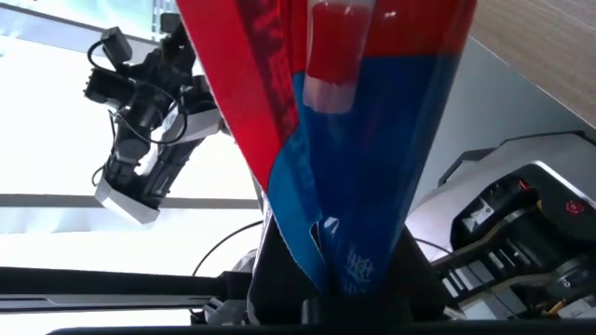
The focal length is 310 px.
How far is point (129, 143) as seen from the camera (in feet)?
1.90

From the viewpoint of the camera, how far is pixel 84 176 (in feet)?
5.47

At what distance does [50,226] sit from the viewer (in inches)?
62.11

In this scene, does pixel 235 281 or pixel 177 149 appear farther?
pixel 177 149

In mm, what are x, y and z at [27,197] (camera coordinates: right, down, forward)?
(-1339, 158, 1510)

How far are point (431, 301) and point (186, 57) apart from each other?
549 millimetres

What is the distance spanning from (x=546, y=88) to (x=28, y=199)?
200.1cm

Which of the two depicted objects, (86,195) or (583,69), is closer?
(583,69)

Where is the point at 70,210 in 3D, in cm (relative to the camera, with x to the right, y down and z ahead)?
(-117.0, 23.2, 157.1)

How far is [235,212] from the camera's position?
1.91 metres

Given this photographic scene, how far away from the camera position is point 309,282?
0.229ft

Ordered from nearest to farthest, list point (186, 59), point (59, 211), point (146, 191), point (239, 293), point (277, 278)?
point (277, 278)
point (239, 293)
point (186, 59)
point (146, 191)
point (59, 211)

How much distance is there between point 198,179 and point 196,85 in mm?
1432

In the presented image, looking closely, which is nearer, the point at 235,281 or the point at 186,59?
the point at 235,281

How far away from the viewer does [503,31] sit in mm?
342

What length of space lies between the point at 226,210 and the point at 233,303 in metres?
1.53

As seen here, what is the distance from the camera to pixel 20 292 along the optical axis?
0.875ft

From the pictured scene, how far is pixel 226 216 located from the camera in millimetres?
1880

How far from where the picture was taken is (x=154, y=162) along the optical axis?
630mm

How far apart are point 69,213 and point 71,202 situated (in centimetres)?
5.8

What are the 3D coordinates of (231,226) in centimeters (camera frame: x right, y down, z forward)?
(-39.2, 36.7, 185.0)

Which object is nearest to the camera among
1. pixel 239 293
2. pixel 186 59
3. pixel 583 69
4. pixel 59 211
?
pixel 583 69

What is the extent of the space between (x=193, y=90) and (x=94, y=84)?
0.15 meters
